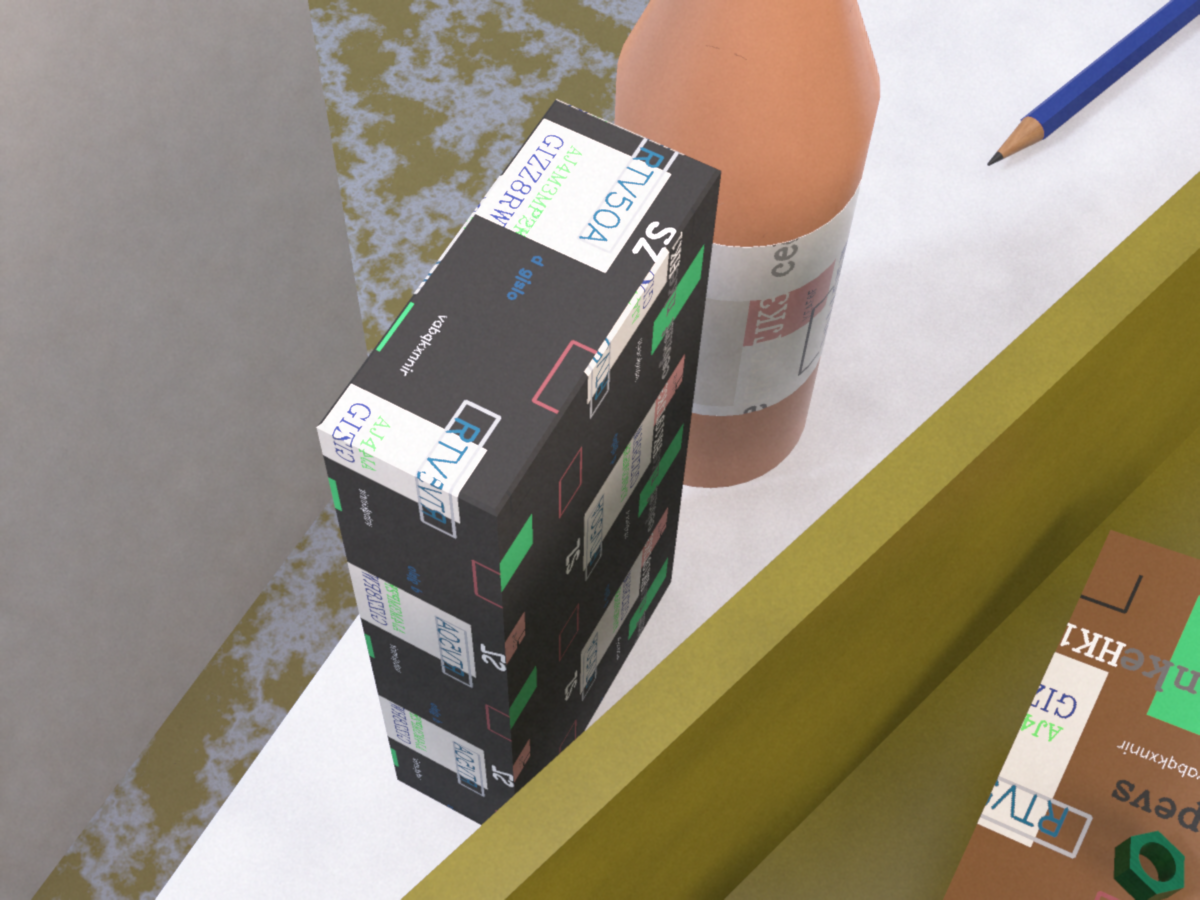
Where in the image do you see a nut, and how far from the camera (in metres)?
(1158, 857), 0.386 metres

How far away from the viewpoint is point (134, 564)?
1156 millimetres

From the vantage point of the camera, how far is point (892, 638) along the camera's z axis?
0.383m

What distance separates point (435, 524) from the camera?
1.054ft

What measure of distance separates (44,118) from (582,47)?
2.822 ft

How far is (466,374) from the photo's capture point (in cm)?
31.8

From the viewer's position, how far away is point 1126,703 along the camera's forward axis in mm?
407

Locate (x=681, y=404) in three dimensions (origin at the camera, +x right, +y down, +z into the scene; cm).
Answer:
(1.8, -1.0, 40.5)

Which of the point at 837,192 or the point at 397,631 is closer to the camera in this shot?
the point at 397,631

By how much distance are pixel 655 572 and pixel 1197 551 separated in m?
0.156

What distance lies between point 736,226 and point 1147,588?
0.126 meters

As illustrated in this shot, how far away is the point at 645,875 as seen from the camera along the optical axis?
0.355 meters

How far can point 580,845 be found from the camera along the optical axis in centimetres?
29.7

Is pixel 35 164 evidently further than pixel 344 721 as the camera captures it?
Yes

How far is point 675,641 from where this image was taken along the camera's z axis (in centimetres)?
49.0

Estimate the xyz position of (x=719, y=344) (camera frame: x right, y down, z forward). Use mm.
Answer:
(30, -26, 450)

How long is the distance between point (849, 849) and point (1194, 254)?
0.606 feet
